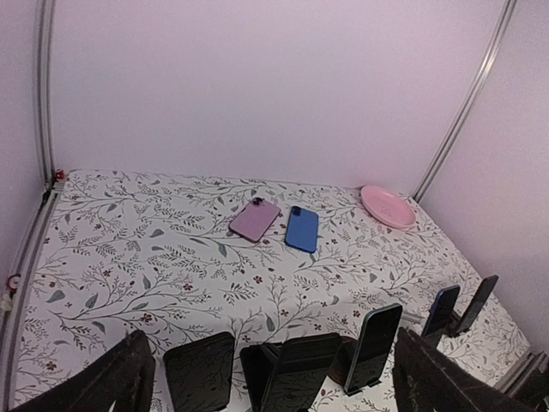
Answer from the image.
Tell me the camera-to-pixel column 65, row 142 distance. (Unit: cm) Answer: about 54.8 cm
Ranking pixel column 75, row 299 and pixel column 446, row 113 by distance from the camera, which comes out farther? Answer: pixel column 446, row 113
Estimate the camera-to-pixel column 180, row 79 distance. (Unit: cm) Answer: about 56.1 cm
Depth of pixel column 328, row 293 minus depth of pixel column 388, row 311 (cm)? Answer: about 18.3 cm
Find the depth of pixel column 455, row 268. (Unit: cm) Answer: about 73.0 cm
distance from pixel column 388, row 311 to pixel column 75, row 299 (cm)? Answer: about 45.3 cm
